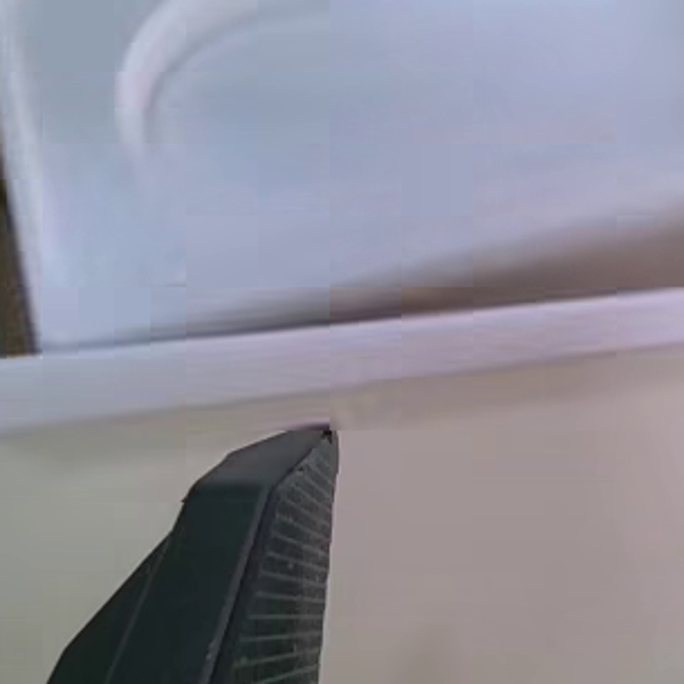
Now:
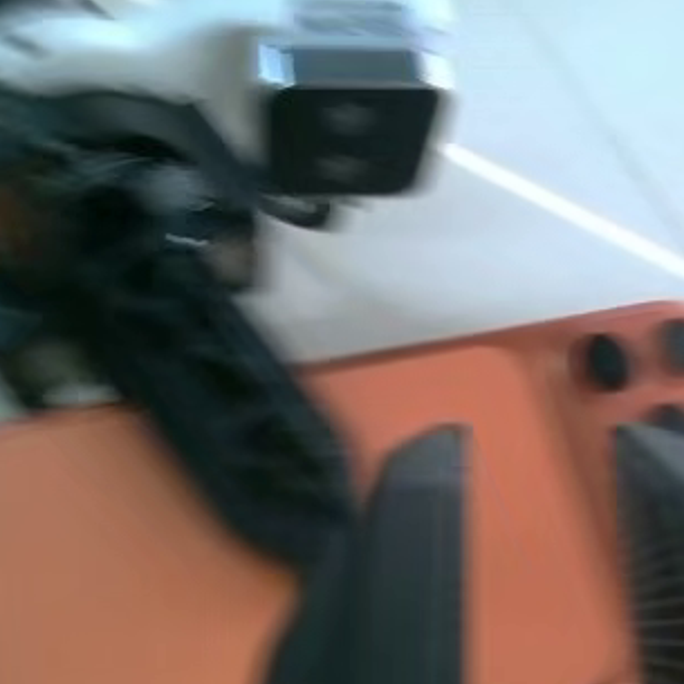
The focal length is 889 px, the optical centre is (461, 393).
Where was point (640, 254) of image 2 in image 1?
out of view
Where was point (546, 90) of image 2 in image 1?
out of view
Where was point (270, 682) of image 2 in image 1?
on the gripper
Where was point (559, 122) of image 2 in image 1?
out of view
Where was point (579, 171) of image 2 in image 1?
out of view
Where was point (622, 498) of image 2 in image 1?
on the gripper
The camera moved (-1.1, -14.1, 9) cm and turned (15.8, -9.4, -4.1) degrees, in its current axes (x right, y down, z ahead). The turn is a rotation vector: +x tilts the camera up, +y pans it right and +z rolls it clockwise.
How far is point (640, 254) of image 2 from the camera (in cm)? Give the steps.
In image 1: out of view, so can't triangulate
Estimated depth ≈ 35.8 cm
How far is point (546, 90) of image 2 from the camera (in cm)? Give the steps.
In image 1: out of view, so can't triangulate
Estimated depth ≈ 43.5 cm
